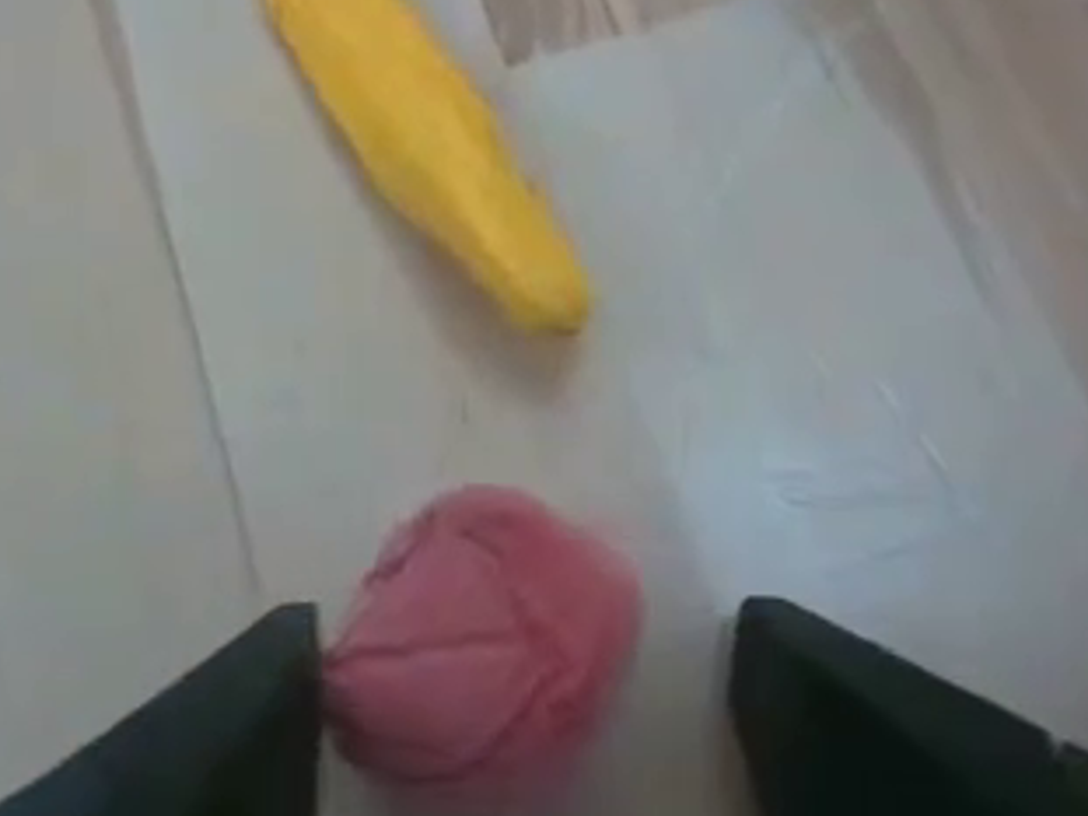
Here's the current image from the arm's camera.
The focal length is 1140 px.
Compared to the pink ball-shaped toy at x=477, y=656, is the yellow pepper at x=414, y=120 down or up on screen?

up

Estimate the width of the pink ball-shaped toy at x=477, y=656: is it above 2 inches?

no

